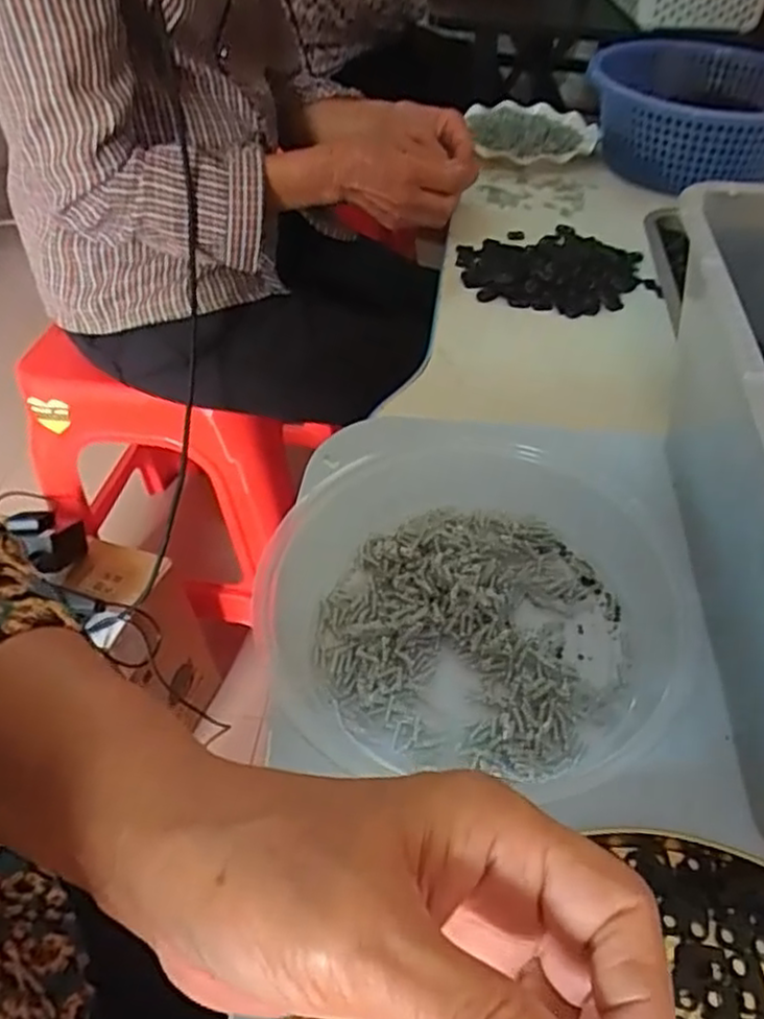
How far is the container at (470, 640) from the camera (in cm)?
35.8
